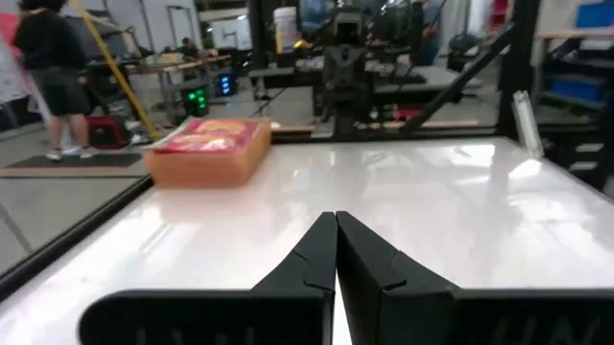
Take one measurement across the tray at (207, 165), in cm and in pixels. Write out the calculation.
Actual size ≈ 23.7 cm
Opposite edges: (145, 153), (267, 153)
Size in pixels = 267 - 145 = 122 px
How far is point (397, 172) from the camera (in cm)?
56.9
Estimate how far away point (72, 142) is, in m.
3.611
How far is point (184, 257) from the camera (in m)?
0.380
